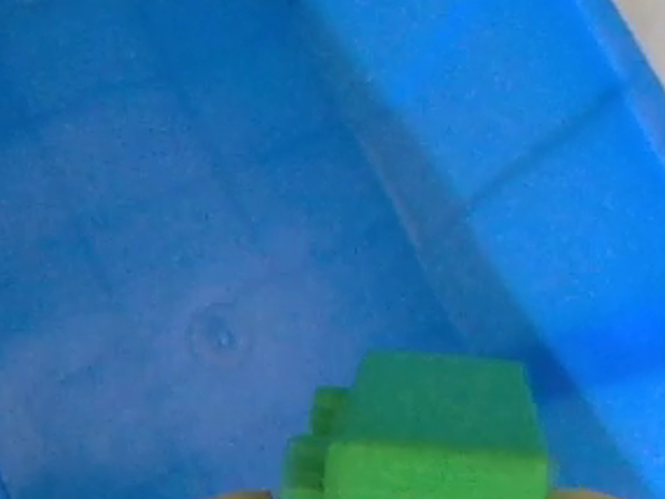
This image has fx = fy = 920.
1. Tell me if the surface at (575,68) is farther away than the surface at (61,311). Yes or no?
No
2. What is the direct line distance between the surface at (575,68) and the surface at (120,52)? A rough figure will do. Write numbers in words.
Fourteen centimetres
3. Not the pixel distance, the real one: how far is the surface at (437,5) from the surface at (619,250)? A rough figure will do. Write numbers in words.
Seven centimetres
4. Find the distance between the surface at (589,392) and the surface at (311,360). A rough figure will do. Write numbers in words.
Eight centimetres
5. Compare the surface at (120,52) with the surface at (619,250): which one is closer to the camera?
The surface at (619,250)
